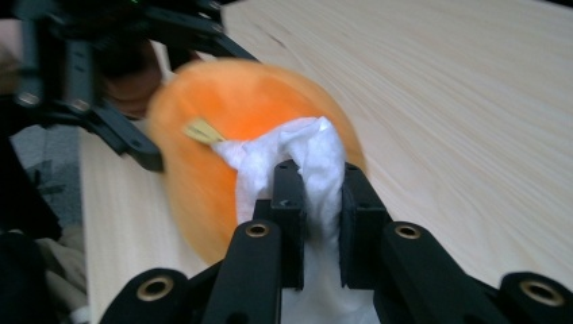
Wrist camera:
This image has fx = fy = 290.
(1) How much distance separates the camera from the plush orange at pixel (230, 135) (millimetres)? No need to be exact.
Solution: 127
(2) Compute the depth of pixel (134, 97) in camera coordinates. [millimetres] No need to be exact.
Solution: 207
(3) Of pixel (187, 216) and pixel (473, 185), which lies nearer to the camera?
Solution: pixel (187, 216)
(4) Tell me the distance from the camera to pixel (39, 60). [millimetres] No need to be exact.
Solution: 147
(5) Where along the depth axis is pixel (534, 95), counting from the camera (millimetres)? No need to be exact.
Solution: 273
